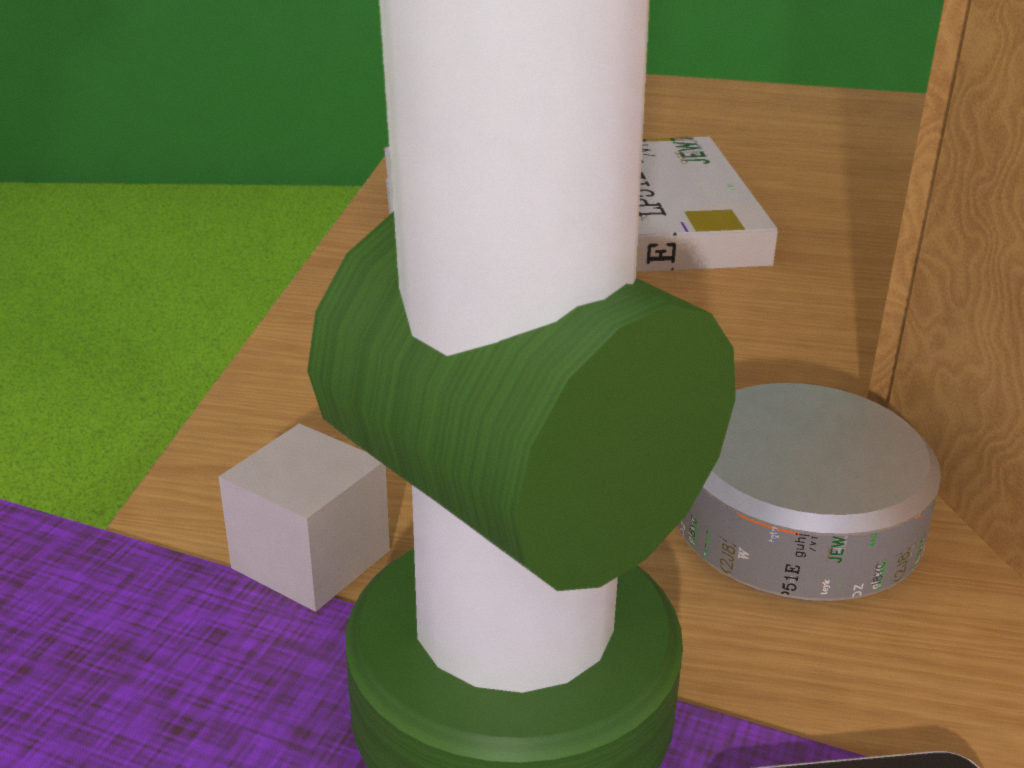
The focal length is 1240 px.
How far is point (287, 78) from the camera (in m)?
2.619
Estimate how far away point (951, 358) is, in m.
0.426
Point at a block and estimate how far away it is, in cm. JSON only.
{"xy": [306, 515], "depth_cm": 36.8}
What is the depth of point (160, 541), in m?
0.418
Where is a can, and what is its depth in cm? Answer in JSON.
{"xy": [815, 495], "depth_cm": 38.6}
